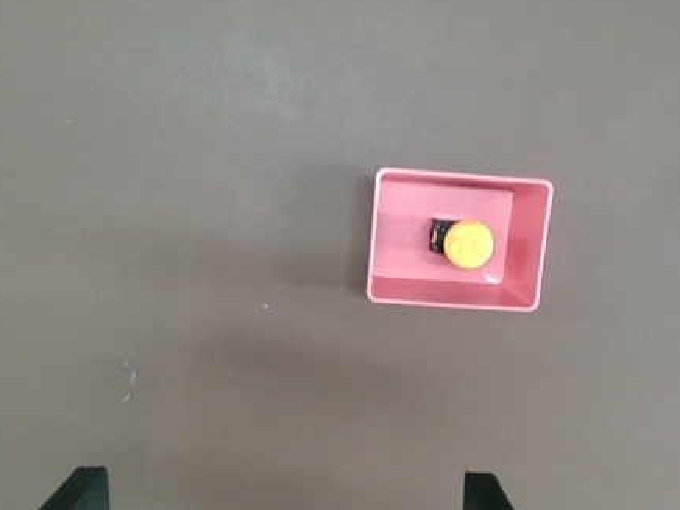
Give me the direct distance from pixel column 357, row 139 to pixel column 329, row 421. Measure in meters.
Approximately 0.270 m

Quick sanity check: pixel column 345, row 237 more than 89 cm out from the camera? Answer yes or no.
No

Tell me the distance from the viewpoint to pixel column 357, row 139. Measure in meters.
Approximately 0.546 m

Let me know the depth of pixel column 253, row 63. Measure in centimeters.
Approximately 53.1 cm

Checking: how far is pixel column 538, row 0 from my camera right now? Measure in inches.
Approximately 21.2 in

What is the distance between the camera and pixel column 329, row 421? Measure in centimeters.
Approximately 58.3 cm

